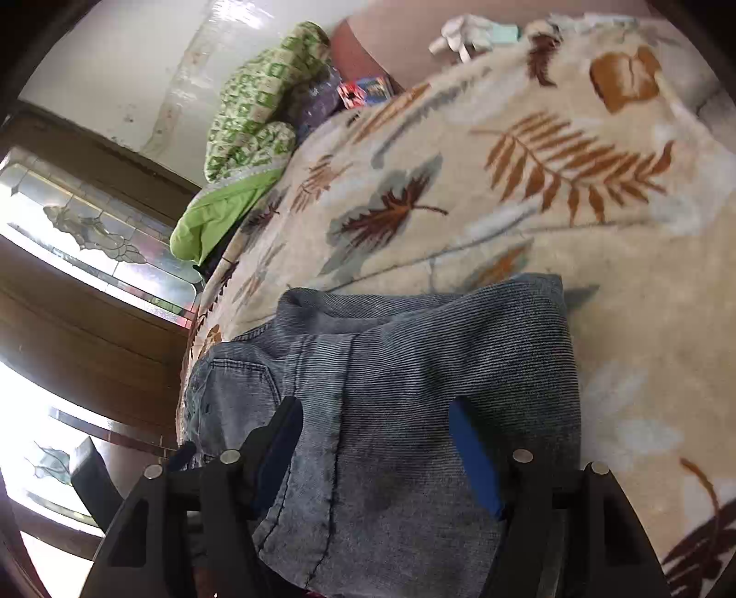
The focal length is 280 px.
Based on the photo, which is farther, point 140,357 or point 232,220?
point 140,357

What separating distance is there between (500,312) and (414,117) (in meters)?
0.335

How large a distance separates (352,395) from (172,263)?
111.8 centimetres

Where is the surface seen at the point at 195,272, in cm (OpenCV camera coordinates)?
(-72.5, -21.5, 97.4)

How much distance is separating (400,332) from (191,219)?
25.52 inches

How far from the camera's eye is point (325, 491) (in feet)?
0.483

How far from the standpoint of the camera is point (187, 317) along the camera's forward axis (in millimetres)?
931

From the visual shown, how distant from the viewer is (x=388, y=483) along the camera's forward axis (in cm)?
12.7

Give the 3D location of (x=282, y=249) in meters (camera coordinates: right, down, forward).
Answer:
(-0.132, -0.109, 0.386)

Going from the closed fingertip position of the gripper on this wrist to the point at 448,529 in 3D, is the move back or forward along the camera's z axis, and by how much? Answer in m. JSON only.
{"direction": "back", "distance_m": 0.033}

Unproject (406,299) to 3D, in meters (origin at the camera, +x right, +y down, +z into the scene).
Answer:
(0.022, -0.016, 0.182)

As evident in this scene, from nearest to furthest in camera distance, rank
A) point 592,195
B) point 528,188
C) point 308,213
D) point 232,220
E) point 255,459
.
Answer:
point 255,459
point 592,195
point 528,188
point 308,213
point 232,220

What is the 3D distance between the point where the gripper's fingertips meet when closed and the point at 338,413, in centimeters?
4.0

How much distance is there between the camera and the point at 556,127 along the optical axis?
0.153 m

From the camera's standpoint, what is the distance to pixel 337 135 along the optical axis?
450mm

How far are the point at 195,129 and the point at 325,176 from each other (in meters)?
0.923

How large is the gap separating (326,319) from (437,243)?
104 mm

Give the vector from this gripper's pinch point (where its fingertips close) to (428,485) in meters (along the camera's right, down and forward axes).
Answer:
(0.024, 0.037, -0.017)

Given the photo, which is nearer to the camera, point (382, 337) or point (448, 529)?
point (448, 529)

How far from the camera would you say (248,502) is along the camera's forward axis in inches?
2.35

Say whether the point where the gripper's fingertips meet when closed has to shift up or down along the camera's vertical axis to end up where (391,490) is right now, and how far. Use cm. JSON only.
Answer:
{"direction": "down", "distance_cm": 4.7}

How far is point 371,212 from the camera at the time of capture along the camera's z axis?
0.270 meters

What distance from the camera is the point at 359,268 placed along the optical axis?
23.7 cm

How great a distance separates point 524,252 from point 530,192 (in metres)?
0.052

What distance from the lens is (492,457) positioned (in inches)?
2.85

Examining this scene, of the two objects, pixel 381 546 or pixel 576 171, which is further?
pixel 576 171

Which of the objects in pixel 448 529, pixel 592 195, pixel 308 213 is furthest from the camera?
pixel 308 213
